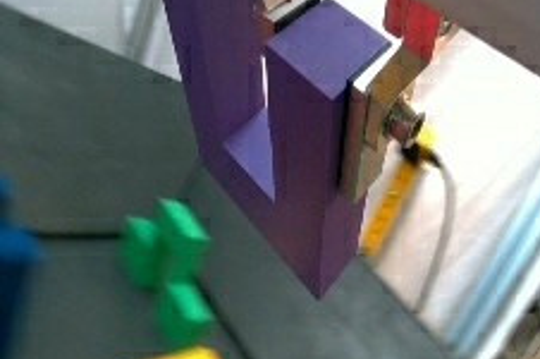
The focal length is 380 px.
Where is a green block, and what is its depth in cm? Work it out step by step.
Position in the image: (182, 317)
Edge pixels: (161, 326), (204, 301)
Apparent size = √((204 - 161)² + (326 - 301)²) = 50 px
True size ≈ 5.8 cm
Distance from the camera = focal length · true size / apparent size = 380 · 5.8 / 50 = 44.1 cm
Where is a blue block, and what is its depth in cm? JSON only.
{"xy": [20, 250], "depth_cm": 29.1}
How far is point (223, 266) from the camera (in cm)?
58.8
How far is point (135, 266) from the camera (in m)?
0.502
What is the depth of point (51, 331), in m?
0.382
